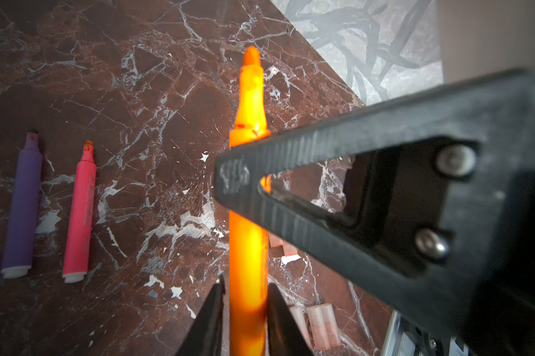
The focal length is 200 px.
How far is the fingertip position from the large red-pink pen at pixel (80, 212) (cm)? 16.5
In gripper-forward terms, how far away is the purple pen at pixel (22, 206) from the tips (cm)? 7.8
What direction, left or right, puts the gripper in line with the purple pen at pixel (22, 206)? left
